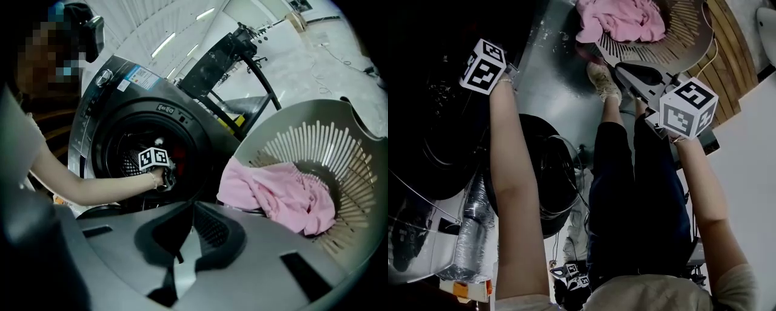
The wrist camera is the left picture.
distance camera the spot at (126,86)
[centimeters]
The depth is 21.1 centimeters.

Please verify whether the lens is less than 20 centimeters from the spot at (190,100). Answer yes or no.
No

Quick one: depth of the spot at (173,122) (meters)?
Around 0.308 meters.

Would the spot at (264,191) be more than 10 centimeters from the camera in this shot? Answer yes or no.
Yes

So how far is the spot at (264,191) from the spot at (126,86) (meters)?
That's roughly 0.551 meters.

